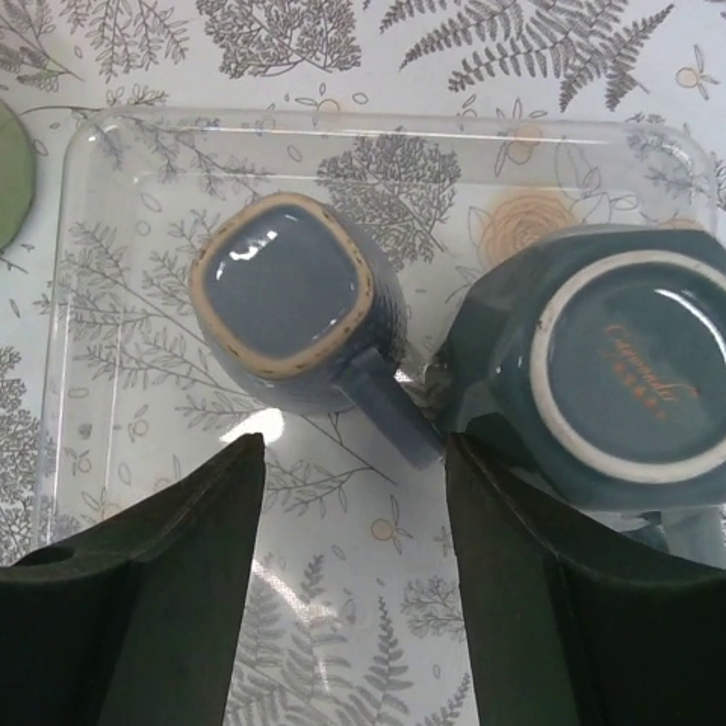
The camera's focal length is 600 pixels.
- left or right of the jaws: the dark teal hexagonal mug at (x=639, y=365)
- right
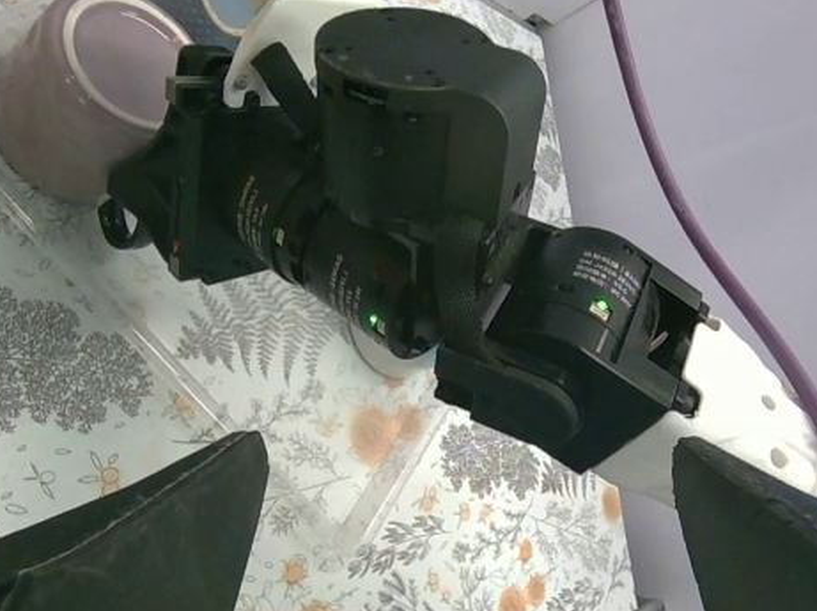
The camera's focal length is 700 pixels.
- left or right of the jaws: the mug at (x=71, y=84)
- left
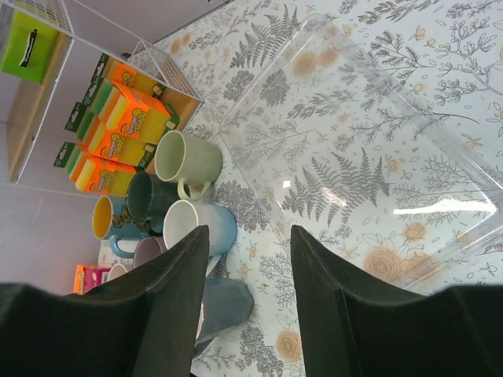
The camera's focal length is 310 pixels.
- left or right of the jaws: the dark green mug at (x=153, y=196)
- left
